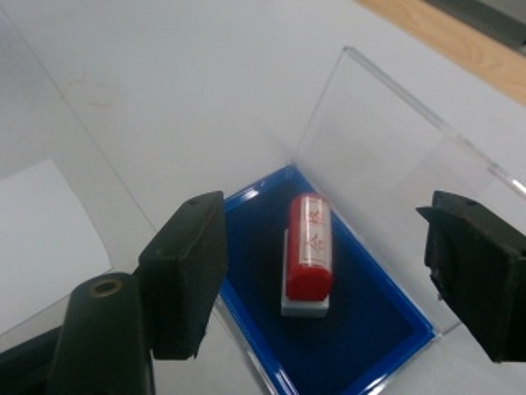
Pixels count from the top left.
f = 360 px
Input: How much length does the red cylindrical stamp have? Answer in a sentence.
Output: Tip to tip, the red cylindrical stamp measures about 0.049 meters.
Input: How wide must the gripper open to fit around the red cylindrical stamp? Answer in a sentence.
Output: In reality, the red cylindrical stamp is 0.018 meters wide.
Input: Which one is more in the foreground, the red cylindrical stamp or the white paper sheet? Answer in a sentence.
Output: For the red cylindrical stamp versus the white paper sheet, closer to the camera is the red cylindrical stamp.
